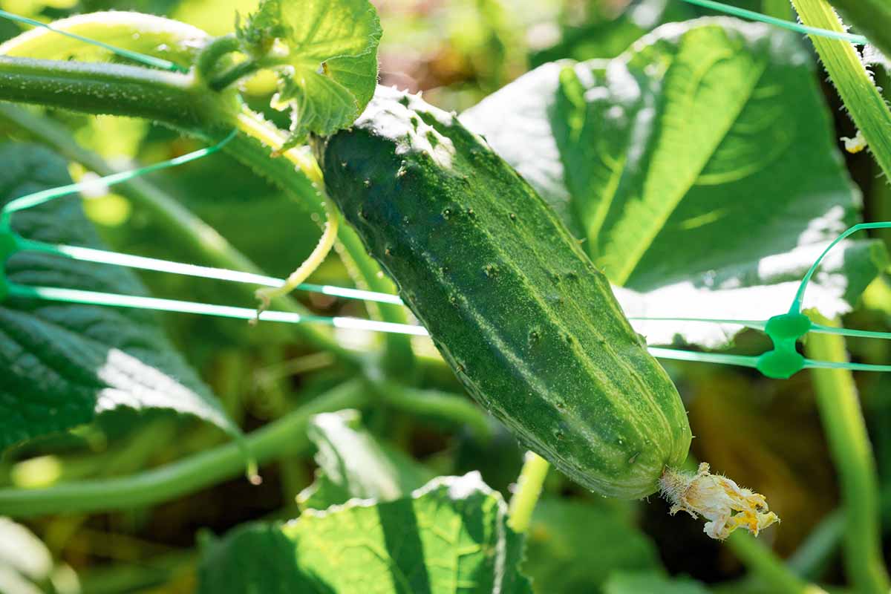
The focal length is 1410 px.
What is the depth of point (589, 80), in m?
0.47
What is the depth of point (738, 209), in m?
0.46
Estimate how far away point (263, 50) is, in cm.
34.0
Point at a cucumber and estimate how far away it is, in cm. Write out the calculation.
Pixel: (505, 295)
Opposite edges: (359, 120), (658, 480)
Size in the image = √((658 − 359)² + (480 − 120)²) = 468 px
Actual size ≈ 11.0 cm
Depth = focal length × actual size / size in the image = 1410 × 11.0 / 468 = 33.1 cm
